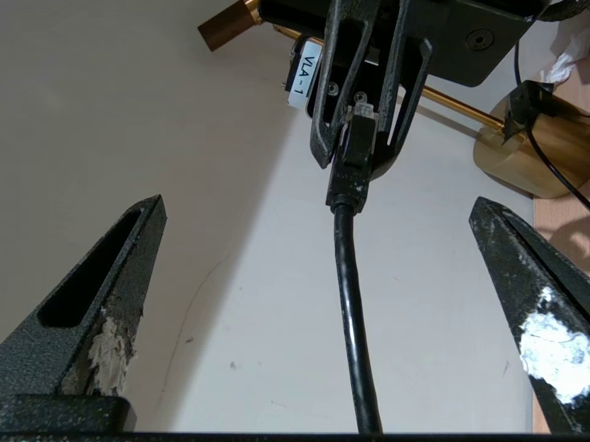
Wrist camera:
Query: Which has more distance from the camera: the point at (283, 189) or the point at (157, 298)?
Result: Of the point at (157, 298) and the point at (283, 189), the camera is farther from the point at (283, 189).
Query: What's the camera's distance to the point at (530, 164)?
Result: The point at (530, 164) lies at roughly 50.5 cm from the camera.
Query: How far into the scene is the point at (437, 299), counting from the camera?
Result: The camera is separated from the point at (437, 299) by 46.3 cm.
Query: How far away from the viewer does the point at (213, 400) sit?
Result: The camera depth at the point at (213, 400) is 35.0 cm.
Query: Quick one: depth of the point at (287, 209)?
Result: By my estimate, the point at (287, 209) is 45.0 cm from the camera.
Query: distance camera the point at (417, 174)
Result: Relative to the camera, the point at (417, 174) sits at a depth of 53.1 cm.
